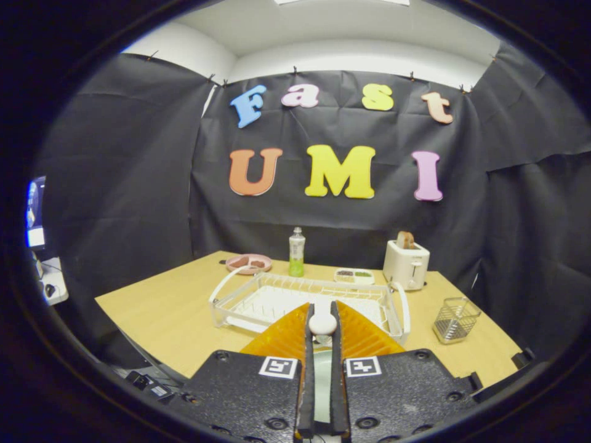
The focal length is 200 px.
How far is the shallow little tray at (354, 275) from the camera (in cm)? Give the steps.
Real span ~ 16.0 cm
Edge pixels: (334, 274), (374, 278)
Span in pixels = sqrt((374 - 334)**2 + (278 - 274)**2) = 40 px
Distance from the camera = focal length * real span / span in pixels = 200 * 16.0 / 40 = 80.0 cm
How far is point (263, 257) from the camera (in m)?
0.866
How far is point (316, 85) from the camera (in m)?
0.928
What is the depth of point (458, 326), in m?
0.287
